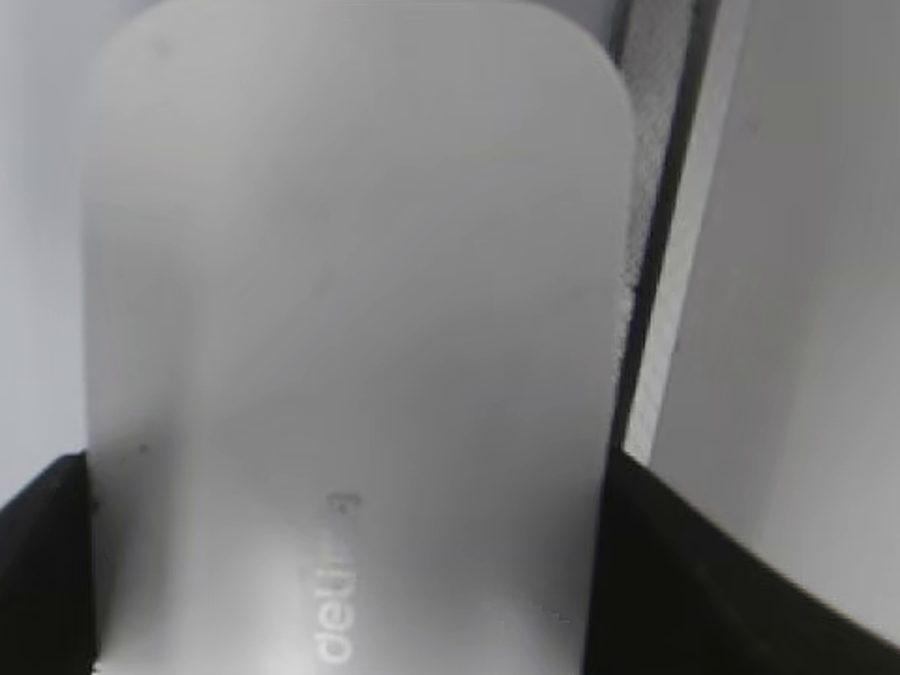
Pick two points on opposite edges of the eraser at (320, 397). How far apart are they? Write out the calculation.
True size ~ 6.1 cm
Endpoints: (89, 397), (612, 397)
Apparent size = 612 - 89 = 523 px
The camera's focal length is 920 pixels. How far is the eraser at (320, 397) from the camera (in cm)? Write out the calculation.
Depth = focal length * true size / apparent size = 920 * 6.1 / 523 = 10.7 cm
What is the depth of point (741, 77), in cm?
14.9
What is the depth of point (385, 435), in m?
0.108
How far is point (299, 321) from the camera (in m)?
0.106
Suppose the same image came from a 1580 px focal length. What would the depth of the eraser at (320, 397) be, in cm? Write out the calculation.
Depth = focal length * true size / apparent size = 1580 * 6.1 / 523 = 18.4 cm
